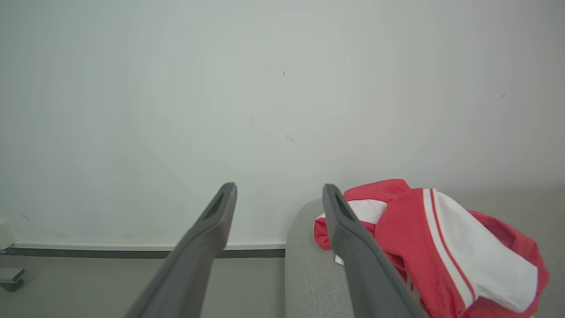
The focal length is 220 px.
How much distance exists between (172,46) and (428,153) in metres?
0.693

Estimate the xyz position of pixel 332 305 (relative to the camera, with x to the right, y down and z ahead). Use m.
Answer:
(0.068, 0.199, 0.278)

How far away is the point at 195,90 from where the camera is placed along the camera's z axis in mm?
536

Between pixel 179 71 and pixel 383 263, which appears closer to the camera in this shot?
pixel 383 263

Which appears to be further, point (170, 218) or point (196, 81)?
point (170, 218)

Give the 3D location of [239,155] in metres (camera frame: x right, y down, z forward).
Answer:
(-0.120, -0.008, 0.601)

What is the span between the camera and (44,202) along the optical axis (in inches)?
25.93

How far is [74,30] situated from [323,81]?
575 mm

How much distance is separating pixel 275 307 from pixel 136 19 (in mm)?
794

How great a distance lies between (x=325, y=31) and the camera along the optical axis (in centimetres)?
48.9

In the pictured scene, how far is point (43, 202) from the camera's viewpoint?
25.93 inches

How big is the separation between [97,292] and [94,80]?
63.5 cm

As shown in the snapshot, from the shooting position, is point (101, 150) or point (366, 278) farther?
point (101, 150)

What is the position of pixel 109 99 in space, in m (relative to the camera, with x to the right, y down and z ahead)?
(-0.432, -0.147, 0.542)

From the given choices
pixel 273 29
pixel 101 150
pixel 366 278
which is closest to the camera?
pixel 366 278

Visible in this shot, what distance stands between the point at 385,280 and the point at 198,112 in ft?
1.879

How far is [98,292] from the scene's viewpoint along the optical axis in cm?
63.1

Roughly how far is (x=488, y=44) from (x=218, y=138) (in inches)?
26.57

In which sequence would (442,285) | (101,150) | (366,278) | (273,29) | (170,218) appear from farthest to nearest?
(170,218) → (101,150) → (273,29) → (442,285) → (366,278)

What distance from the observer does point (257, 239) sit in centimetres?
72.0

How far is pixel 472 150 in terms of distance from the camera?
585 mm

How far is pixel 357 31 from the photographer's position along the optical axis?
1.597 ft

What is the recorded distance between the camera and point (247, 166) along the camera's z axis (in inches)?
24.17
